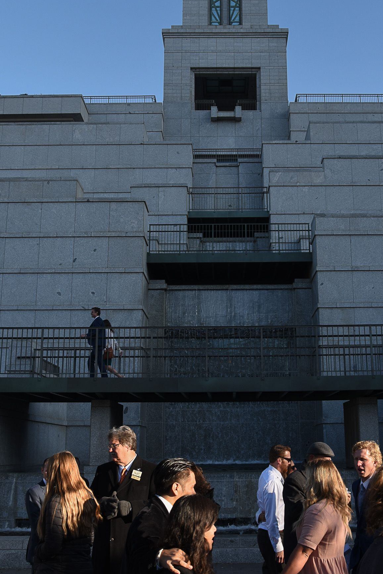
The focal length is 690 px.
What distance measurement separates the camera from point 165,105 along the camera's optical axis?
115ft

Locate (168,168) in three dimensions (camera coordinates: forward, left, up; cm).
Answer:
(2942, 99, 511)

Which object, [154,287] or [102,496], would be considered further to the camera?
[154,287]

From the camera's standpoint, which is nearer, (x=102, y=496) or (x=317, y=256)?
(x=102, y=496)

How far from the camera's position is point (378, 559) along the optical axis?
293cm

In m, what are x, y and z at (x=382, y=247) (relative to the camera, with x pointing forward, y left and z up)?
(21.26, -6.02, 1.25)

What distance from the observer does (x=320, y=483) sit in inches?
196

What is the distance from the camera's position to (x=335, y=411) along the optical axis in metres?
19.3

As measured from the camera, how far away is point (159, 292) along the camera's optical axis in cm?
2338

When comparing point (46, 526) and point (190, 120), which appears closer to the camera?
point (46, 526)

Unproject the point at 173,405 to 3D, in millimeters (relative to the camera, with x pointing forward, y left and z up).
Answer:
(21410, 536, -3647)

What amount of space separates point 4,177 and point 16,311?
1036cm

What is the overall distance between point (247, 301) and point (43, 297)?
6.62 metres

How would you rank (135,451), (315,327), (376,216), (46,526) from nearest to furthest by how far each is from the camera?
(46,526)
(135,451)
(315,327)
(376,216)

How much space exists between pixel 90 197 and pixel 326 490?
69.8 ft

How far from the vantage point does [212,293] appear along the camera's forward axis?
23.3m

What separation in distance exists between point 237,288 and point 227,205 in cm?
893

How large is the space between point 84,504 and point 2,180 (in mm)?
21313

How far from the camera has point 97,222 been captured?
73.1ft

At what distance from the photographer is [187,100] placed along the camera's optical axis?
35205 millimetres

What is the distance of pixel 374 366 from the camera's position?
18.5m

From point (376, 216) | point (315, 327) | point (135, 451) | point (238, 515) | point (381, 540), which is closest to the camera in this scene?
point (381, 540)

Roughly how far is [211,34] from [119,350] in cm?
2424
